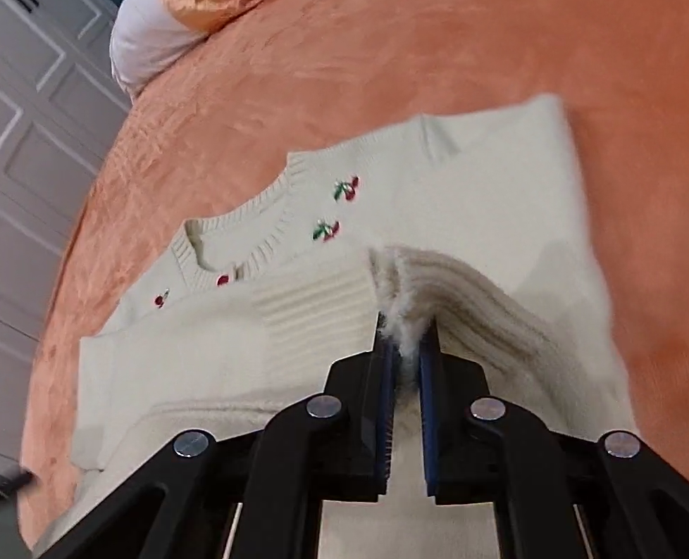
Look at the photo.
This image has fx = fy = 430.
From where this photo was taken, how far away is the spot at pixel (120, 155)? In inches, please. 32.1
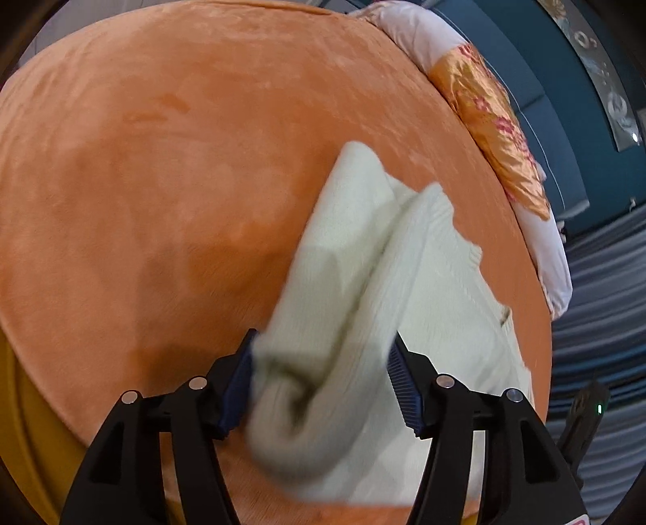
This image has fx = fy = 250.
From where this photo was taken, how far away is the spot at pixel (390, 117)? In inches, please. 10.8
